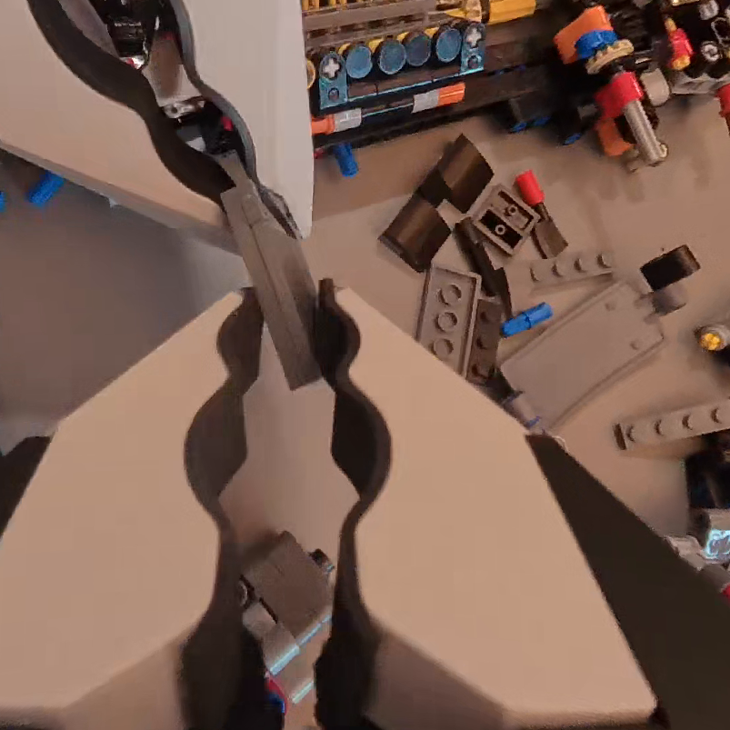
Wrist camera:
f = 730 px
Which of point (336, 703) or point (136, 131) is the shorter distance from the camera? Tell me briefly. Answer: Point (136, 131), I think.
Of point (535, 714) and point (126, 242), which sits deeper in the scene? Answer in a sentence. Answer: Point (126, 242) is further.
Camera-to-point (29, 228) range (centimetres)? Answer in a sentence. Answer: It's about 17.8 cm away.
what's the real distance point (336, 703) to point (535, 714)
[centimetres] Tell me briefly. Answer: Roughly 12.5 cm in a straight line.
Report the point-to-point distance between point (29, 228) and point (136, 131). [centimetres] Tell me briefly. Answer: About 6.8 cm apart.
